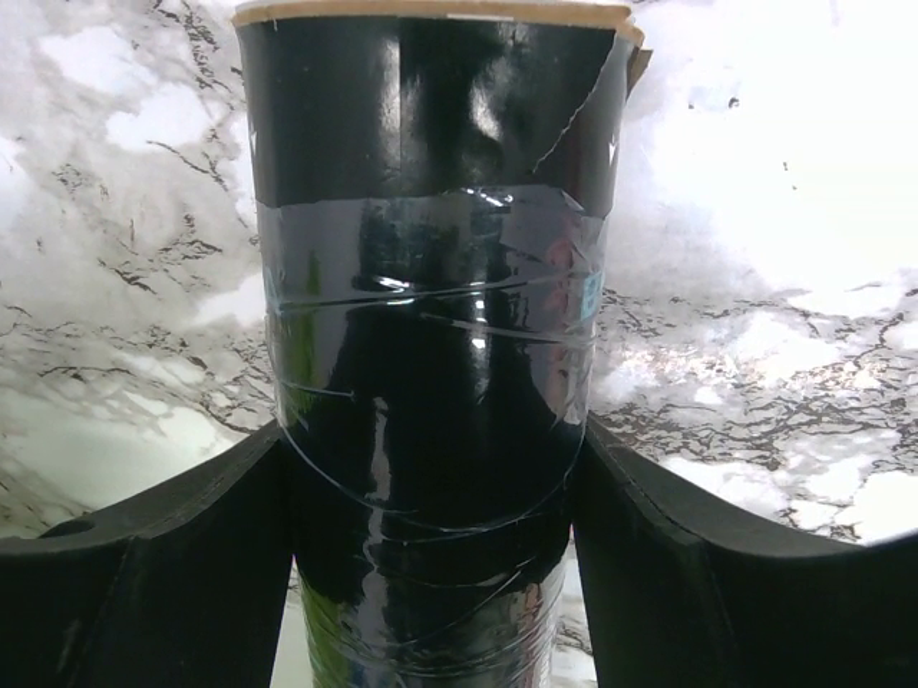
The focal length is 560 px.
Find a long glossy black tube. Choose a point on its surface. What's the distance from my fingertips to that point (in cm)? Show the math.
Where the fingertips would meet: at (438, 421), depth ≈ 14.9 cm
Long glossy black tube: at (435, 154), depth ≈ 8.2 cm
Forward = object depth - fingertip depth = 8.2 - 14.9 = -6.7 cm
Right of the fingertips ≈ 0.2 cm
Down from the fingertips ≈ -4.8 cm
Distance = √(forward² + right² + down²) = √((-6.7)² + 0.2² + (-4.8)²) = 8.2 cm
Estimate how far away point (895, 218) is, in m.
0.14
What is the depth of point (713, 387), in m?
0.16
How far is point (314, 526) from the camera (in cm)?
11.2
